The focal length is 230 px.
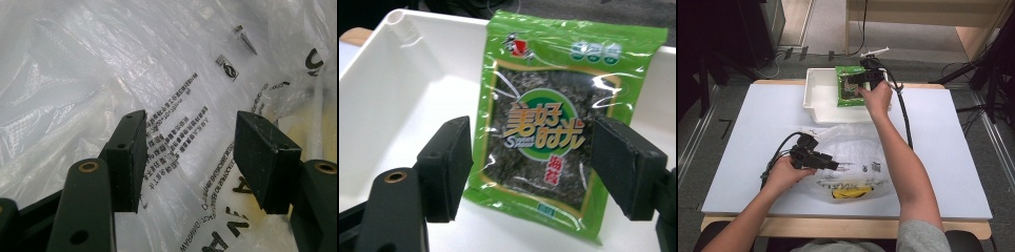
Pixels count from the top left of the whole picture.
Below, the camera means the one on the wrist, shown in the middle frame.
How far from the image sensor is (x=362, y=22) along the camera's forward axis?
1065mm

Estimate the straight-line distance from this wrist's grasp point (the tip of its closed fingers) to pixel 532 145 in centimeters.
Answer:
5.4

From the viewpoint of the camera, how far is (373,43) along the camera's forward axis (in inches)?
8.02

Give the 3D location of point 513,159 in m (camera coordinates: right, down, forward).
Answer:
(0.005, 0.026, 0.173)

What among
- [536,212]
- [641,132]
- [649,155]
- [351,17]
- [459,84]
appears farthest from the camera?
[351,17]

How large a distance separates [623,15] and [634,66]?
1248mm

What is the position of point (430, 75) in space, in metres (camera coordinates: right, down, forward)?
(-0.087, -0.057, 0.263)

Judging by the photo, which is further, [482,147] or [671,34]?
[671,34]

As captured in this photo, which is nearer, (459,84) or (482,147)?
(482,147)

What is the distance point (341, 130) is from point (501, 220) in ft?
0.509

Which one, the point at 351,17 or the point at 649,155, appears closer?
the point at 649,155

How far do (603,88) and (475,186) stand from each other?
125mm

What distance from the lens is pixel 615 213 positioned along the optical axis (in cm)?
16.8

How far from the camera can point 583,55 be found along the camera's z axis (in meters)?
0.142

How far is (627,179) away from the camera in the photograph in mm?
74

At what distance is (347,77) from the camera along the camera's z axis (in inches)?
7.60

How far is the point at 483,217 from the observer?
0.636 ft

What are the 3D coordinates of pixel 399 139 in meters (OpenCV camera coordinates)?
(-0.114, 0.015, 0.248)

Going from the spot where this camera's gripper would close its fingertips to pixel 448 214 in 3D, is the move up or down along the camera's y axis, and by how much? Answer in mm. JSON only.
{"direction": "down", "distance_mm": 23}

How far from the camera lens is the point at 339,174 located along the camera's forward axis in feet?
0.680

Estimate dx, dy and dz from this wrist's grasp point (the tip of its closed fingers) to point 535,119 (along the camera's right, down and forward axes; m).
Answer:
(0.006, -0.011, 0.050)

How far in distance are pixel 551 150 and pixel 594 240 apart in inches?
2.98

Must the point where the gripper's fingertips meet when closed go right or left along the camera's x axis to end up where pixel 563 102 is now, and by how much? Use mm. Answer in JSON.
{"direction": "right", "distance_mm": 23}

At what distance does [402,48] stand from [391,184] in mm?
197

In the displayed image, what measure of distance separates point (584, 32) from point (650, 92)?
0.064 m

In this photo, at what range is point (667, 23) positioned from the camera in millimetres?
1046

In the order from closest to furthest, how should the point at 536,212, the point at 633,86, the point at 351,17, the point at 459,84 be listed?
the point at 633,86, the point at 536,212, the point at 459,84, the point at 351,17
